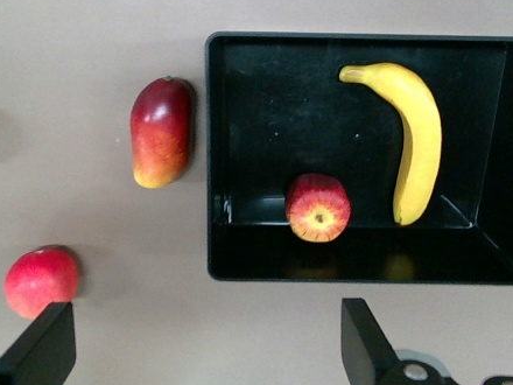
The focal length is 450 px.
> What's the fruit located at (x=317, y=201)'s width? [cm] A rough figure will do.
around 7 cm
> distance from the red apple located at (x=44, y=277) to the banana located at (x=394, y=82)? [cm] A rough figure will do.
around 43 cm
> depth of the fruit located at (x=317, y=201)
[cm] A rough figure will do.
around 46 cm
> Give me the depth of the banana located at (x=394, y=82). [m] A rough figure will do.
around 0.45 m
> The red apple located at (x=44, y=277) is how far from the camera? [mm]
around 499 mm
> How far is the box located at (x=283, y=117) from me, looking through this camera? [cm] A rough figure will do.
around 50 cm
